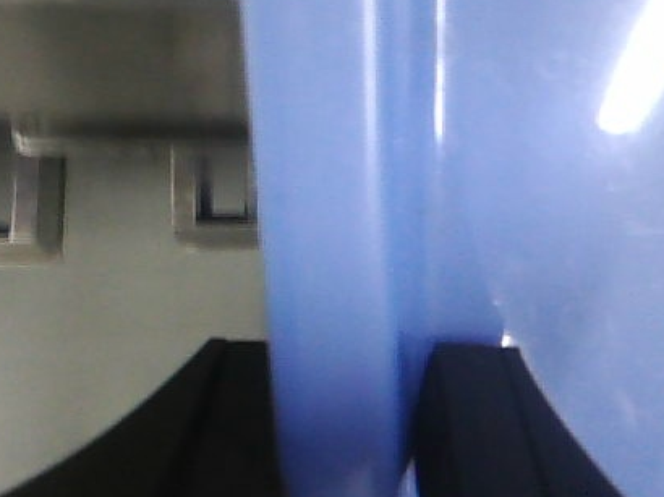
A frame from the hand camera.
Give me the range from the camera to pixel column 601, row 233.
13.8 cm, roughly.
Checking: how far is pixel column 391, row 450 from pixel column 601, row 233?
It's about 6.6 cm.
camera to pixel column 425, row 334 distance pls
Roughly 12.3 cm from the viewpoint.
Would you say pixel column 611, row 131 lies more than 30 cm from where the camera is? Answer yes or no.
no
